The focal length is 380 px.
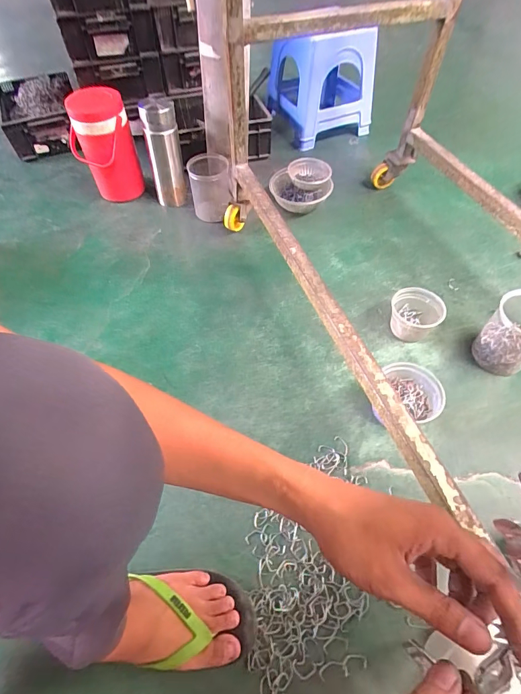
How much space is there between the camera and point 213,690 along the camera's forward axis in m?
0.493

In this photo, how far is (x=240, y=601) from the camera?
52.5 centimetres

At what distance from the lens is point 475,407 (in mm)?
712

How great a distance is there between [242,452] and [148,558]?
383 millimetres

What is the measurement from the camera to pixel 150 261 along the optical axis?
94.1cm

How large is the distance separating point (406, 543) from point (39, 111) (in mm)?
1454

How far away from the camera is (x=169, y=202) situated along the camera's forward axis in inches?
42.56

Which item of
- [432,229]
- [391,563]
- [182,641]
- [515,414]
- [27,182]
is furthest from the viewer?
[27,182]

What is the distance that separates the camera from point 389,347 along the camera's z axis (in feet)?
2.608

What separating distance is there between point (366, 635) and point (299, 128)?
127.7 cm

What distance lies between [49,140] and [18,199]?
0.230m

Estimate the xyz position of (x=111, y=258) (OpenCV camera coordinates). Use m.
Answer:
(-0.370, -0.221, 0.955)

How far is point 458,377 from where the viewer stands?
759 mm

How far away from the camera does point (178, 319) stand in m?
0.841

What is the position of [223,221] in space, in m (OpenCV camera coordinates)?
(-0.099, -0.334, 1.019)

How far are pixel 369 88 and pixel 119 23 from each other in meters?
0.757

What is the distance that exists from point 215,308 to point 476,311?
577 millimetres

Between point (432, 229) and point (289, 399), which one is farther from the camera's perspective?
point (432, 229)

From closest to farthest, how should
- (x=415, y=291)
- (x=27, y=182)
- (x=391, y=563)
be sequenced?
(x=391, y=563), (x=415, y=291), (x=27, y=182)

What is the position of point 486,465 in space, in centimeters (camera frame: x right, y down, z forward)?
(38.0, 19.9, 64.4)

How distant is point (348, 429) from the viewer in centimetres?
69.1

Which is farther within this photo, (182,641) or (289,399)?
(289,399)

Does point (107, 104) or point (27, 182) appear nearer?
point (107, 104)
